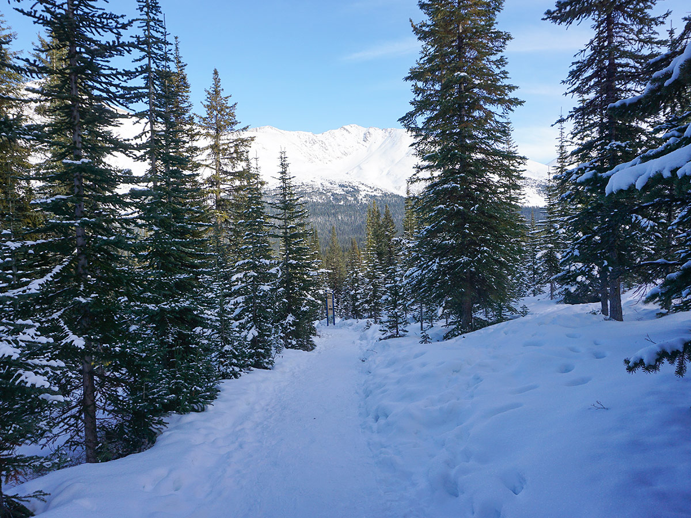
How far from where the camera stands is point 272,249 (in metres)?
18.6

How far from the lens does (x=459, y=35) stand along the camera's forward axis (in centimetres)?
1361

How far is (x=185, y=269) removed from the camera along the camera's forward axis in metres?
11.1

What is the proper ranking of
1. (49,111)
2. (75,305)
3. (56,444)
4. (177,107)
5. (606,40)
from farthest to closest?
1. (177,107)
2. (606,40)
3. (56,444)
4. (75,305)
5. (49,111)

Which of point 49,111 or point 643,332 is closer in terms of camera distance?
point 49,111

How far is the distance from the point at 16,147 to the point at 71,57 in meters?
5.43

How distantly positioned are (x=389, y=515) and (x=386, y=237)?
34.3m

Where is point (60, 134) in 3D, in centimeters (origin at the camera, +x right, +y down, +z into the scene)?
(-698, -305, 721)

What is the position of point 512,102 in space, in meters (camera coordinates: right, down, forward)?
(7.88, -7.36, 13.87)

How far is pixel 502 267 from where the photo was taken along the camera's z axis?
1399 cm

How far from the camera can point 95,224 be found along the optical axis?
23.2 ft

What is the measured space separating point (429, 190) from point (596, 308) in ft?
44.9

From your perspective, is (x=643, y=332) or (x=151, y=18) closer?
(x=643, y=332)

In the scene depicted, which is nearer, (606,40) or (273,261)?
(606,40)

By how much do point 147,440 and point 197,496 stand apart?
3.45 m

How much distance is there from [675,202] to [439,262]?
9428 mm

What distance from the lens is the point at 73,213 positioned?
6.99 metres

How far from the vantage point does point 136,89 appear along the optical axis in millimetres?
7922

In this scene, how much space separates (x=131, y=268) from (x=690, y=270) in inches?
445

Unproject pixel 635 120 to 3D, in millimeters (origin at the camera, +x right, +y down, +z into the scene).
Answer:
(10448, -5011, 10609)

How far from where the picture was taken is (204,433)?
26.9ft

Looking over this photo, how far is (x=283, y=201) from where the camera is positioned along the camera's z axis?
23.5 meters

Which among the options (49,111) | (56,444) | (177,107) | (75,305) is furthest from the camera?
(177,107)
